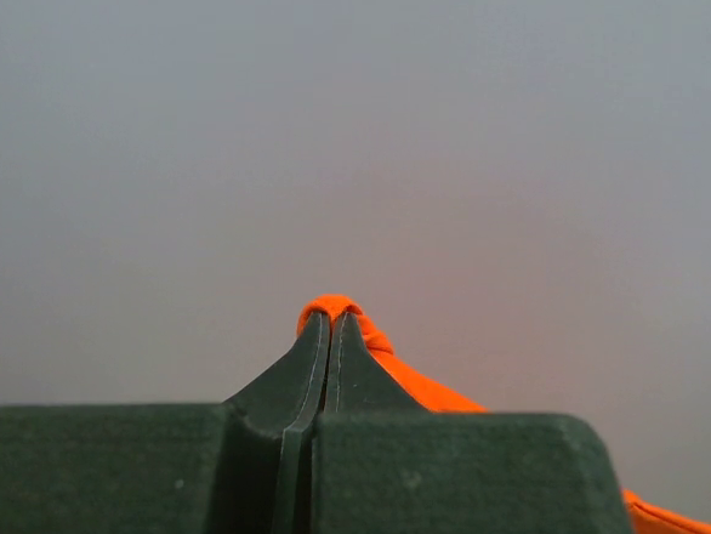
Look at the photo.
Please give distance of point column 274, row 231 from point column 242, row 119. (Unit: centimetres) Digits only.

10.7

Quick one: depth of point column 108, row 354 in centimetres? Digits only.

50.0

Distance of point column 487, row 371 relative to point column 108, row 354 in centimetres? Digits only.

42.5

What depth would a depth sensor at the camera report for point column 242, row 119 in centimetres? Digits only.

40.3

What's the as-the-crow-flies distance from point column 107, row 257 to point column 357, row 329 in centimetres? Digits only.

40.3

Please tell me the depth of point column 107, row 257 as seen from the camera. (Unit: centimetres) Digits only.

45.0

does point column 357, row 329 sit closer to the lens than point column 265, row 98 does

yes

